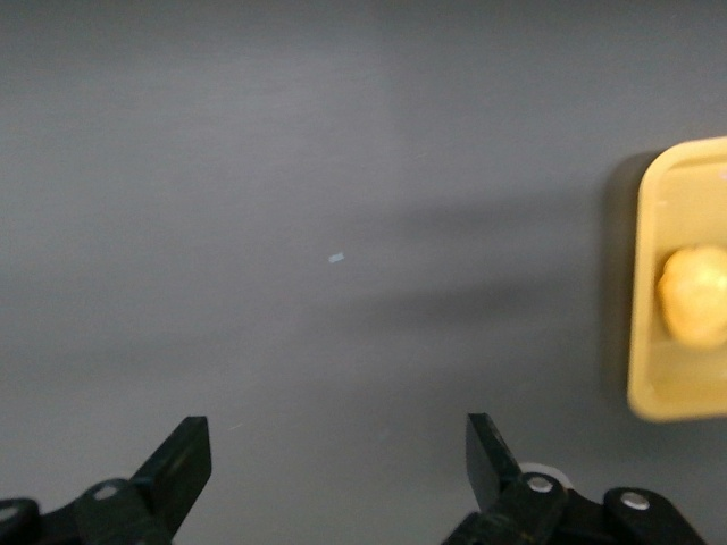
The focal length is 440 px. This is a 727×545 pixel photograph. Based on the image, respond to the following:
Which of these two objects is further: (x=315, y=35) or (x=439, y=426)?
(x=439, y=426)

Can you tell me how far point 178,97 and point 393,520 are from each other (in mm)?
493

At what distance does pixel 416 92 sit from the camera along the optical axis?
0.373 m

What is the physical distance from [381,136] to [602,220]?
21.6cm

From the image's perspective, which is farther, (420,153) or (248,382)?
(248,382)

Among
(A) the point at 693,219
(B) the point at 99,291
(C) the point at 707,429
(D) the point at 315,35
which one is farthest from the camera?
(C) the point at 707,429

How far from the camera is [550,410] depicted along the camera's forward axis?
45.9 cm

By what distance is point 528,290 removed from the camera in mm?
421

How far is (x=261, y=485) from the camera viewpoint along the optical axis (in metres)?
0.492

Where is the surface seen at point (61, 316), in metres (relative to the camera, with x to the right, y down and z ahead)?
(-0.306, 0.039, 0.437)

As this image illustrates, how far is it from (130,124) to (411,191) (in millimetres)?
255

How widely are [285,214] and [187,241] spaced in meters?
0.097

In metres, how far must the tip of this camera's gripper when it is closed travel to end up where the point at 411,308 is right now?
0.272

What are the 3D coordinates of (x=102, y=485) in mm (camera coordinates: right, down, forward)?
(-64, 50, 106)

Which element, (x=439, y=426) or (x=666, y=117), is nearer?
(x=666, y=117)

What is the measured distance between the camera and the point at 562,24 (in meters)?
0.356

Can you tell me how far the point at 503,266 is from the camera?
0.415 meters

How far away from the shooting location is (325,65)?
0.368 meters

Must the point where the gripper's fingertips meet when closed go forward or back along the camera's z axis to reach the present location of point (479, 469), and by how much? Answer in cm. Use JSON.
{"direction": "back", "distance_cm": 3.1}

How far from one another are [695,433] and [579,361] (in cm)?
15.9

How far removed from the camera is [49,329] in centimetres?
44.1

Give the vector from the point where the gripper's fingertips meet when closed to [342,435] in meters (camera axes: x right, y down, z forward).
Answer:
(-0.016, 0.107, 0.307)

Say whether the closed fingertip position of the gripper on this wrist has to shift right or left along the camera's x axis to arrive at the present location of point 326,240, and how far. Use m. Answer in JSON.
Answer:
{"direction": "left", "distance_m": 0.027}

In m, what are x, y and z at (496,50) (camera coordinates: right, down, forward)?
(0.108, -0.188, 0.362)

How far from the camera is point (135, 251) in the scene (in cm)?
41.7

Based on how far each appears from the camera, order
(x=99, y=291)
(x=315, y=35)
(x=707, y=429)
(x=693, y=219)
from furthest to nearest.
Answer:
(x=707, y=429), (x=99, y=291), (x=693, y=219), (x=315, y=35)

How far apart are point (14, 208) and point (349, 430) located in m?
0.390
